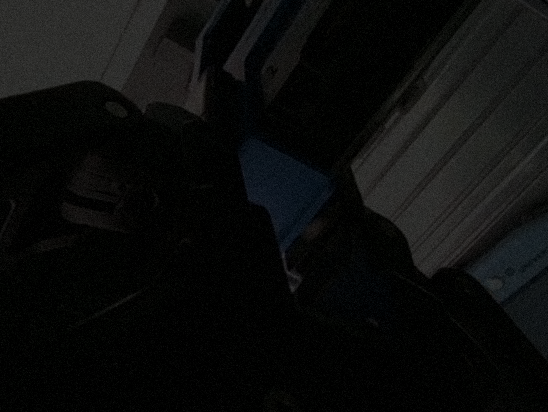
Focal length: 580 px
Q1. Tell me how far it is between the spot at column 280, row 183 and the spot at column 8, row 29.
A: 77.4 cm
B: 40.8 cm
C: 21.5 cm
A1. B

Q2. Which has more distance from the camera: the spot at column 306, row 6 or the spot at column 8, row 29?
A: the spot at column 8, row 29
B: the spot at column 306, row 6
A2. A

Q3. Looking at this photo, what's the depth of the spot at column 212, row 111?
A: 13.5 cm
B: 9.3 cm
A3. A

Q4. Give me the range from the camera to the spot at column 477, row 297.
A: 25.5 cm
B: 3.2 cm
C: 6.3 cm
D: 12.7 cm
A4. D

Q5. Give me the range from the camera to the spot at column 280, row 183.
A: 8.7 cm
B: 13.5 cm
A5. B

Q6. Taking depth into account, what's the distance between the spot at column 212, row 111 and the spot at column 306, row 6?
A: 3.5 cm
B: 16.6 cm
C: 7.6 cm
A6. A

